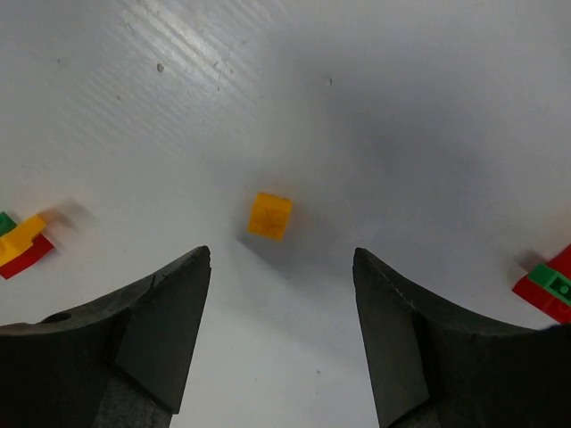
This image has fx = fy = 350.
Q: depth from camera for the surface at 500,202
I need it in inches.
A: 5.7 in.
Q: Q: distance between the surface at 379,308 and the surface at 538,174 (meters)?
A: 0.089 m.
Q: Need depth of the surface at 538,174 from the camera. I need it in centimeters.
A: 13.6 cm.
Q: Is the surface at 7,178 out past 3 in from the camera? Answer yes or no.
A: Yes.
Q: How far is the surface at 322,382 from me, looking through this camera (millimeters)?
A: 218 mm.
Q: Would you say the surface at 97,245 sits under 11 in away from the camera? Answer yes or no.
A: Yes.
